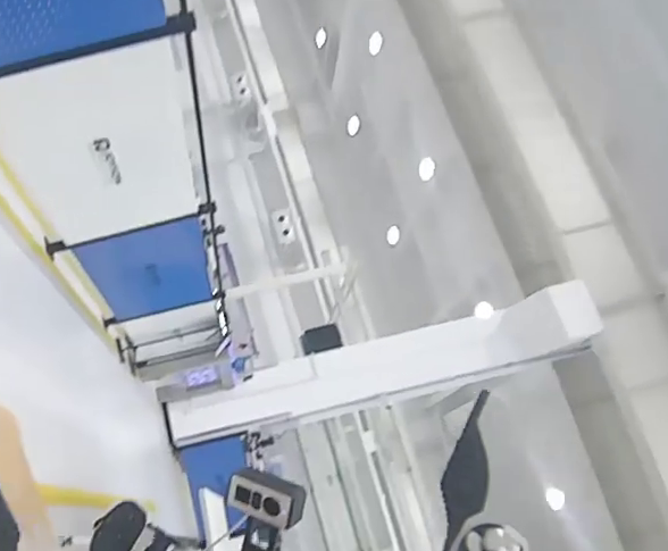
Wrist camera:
> Would you say the spot at x=46, y=19 lies more than 4.1m from where the camera is?
No.
> hey which is further back, the spot at x=181, y=27 or the spot at x=436, y=157
The spot at x=436, y=157.
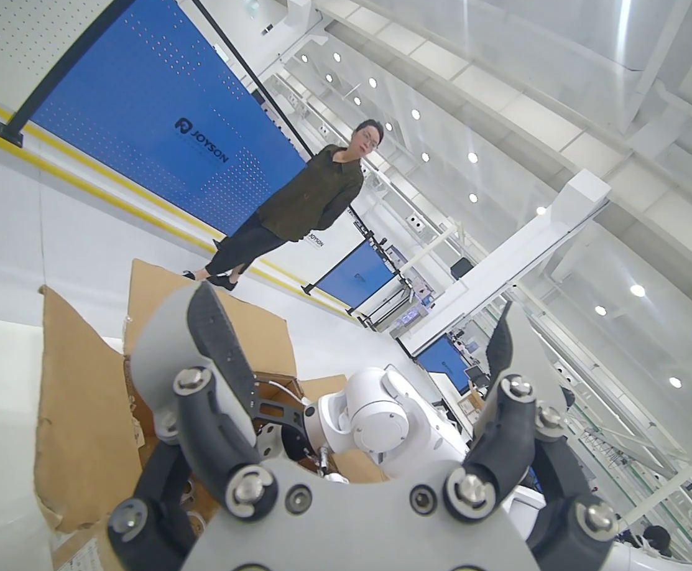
> Would you say the spot at x=93, y=199 lies more than 4m from where the camera is?
No.
> hey which is further back, the spot at x=431, y=137 or the spot at x=287, y=313
The spot at x=431, y=137.
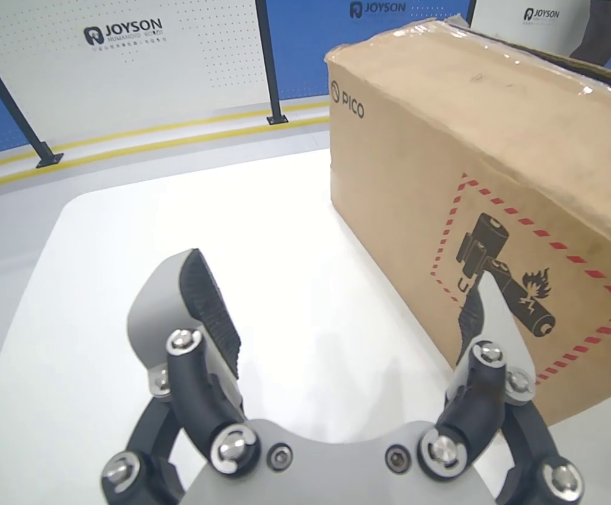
> Would you say the spot at x=442, y=319 lies more than 0.3m from where the camera is?
No.
> hey which is further back, the spot at x=389, y=146 or the spot at x=435, y=193
The spot at x=389, y=146.
